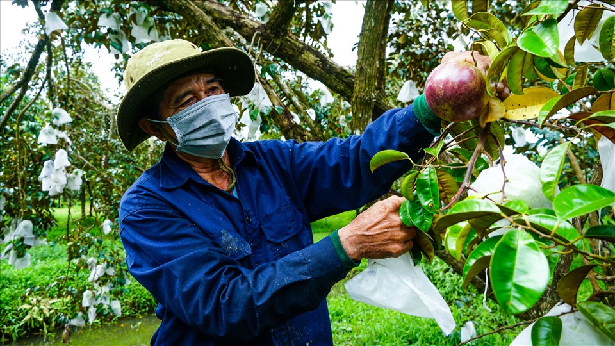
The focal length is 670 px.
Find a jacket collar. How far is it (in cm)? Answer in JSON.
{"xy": [184, 171], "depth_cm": 140.1}
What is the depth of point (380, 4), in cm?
185.7
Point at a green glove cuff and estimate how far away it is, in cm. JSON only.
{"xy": [426, 116], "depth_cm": 120.8}
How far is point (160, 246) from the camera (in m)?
1.243
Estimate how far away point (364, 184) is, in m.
1.371
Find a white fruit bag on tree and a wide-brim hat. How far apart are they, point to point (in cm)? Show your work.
White fruit bag on tree: at (400, 290), depth ≈ 119.9 cm
Wide-brim hat: at (168, 70), depth ≈ 137.5 cm
Difference across the image ≈ 61.7 cm
Depth difference = 137.5 − 119.9 = 17.6 cm
Total distance = √(difference across the image² + depth difference²) = √(61.7² + 17.6²) = 64.2 cm
